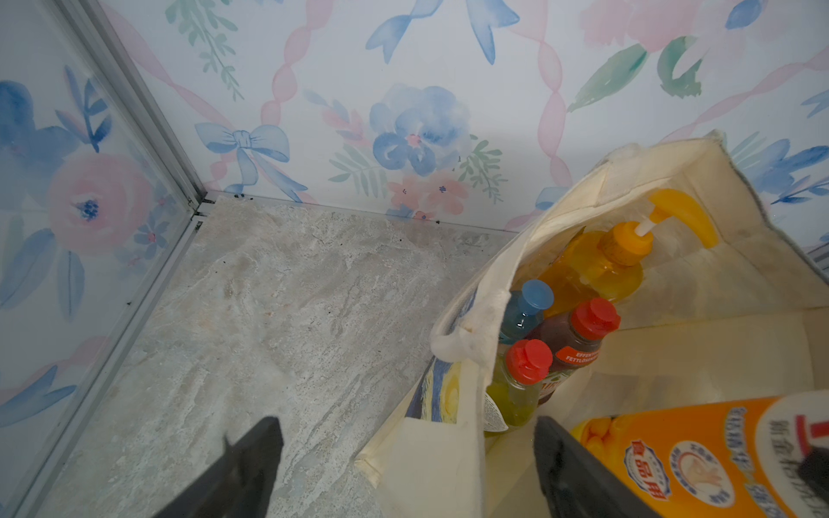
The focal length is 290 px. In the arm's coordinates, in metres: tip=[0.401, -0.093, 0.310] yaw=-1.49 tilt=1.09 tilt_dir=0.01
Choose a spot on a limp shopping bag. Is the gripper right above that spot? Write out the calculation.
Limp shopping bag: at (723, 333)
Where the gripper would land: (377, 468)
Offset right in the picture ≈ 0.300 m
Offset up in the picture ≈ 0.089 m
Picture right, in the arm's axes = (cos(yaw), sin(yaw)) = (cos(-1.49), sin(-1.49)) = (0.081, -0.997)
Picture up, in the arm's axes = (-sin(yaw), cos(yaw)) = (0.997, 0.081)
Move = offset right × picture right + offset up × picture up = 0.300 × (0.081, -0.997) + 0.089 × (0.997, 0.081) = (0.113, -0.292) m
Target = tip + move = (0.401, -0.093) + (0.113, -0.292) = (0.514, -0.385) m
Length of the move = √(0.113² + (-0.292)²) = 0.313 m
Lined up (within 0.02 m)? 0.313 ≥ 0.02, so no
